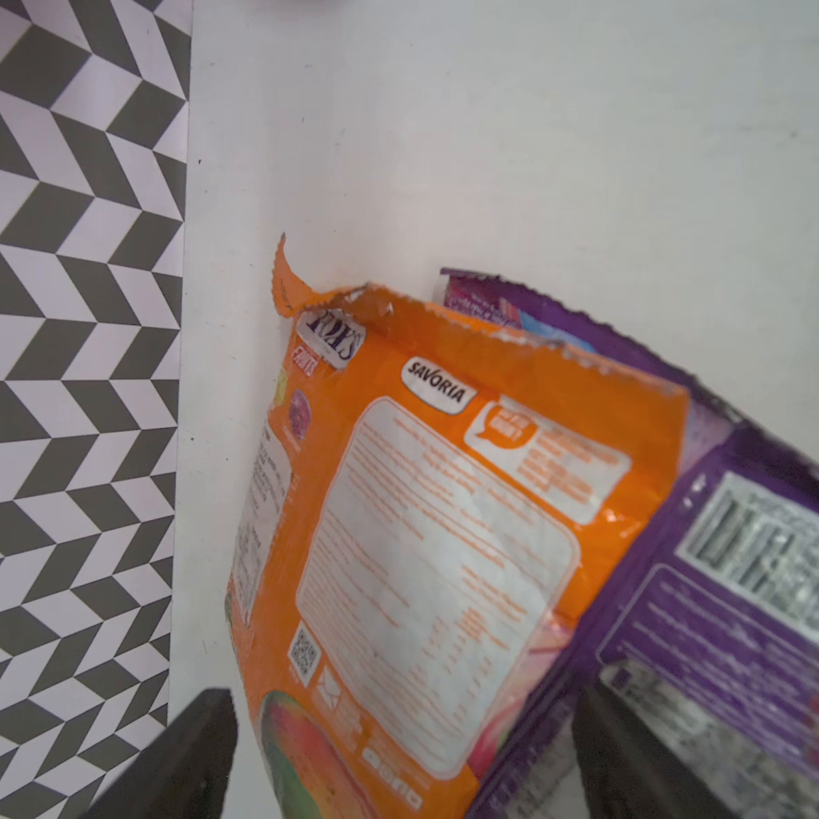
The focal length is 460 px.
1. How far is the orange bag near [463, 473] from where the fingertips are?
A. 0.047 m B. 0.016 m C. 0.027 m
A.
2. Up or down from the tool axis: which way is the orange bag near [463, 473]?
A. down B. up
B.
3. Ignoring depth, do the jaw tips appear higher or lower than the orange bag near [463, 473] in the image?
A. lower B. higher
A.
